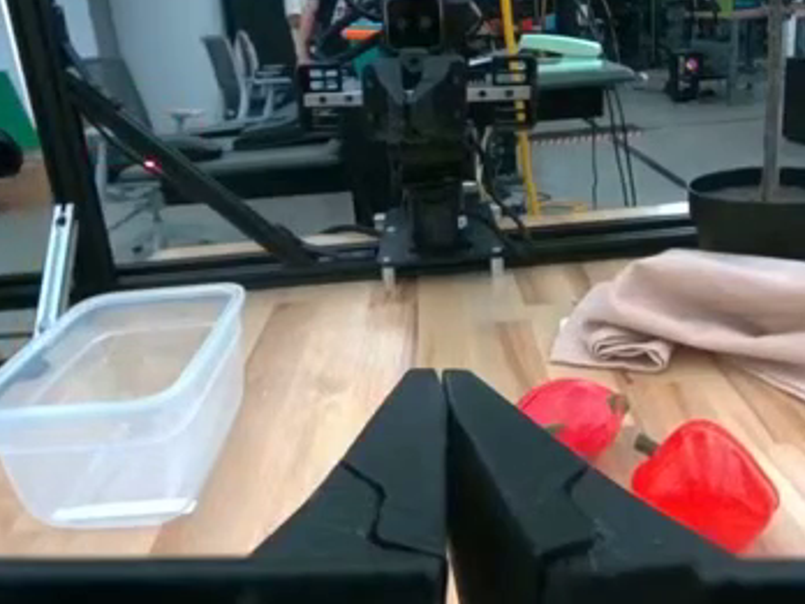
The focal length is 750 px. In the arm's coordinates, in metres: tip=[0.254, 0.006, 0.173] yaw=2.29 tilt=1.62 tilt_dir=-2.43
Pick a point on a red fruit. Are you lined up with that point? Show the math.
Red fruit: at (572, 406)
Spot straight below the gripper: below the picture
Offset right in the picture ≈ 0.080 m
Offset up in the picture ≈ 0.269 m
Picture right, in the arm's axes = (cos(yaw), sin(yaw)) = (cos(2.29), sin(2.29)) = (-0.659, 0.752)
Picture up, in the arm's axes = (-sin(yaw), cos(yaw)) = (-0.752, -0.659)
Move = offset right * picture right + offset up * picture up = 0.080 * (-0.659, 0.752) + 0.269 * (-0.752, -0.659) = (-0.255, -0.117) m
New position = tip + move = (0.254, 0.006) + (-0.255, -0.117) = (-0.001, -0.111) m
Length of the move = sqrt((-0.255)^2 + (-0.117)^2) = 0.281 m
Lined up (within 0.02 m)? 0.281 >= 0.02, so no
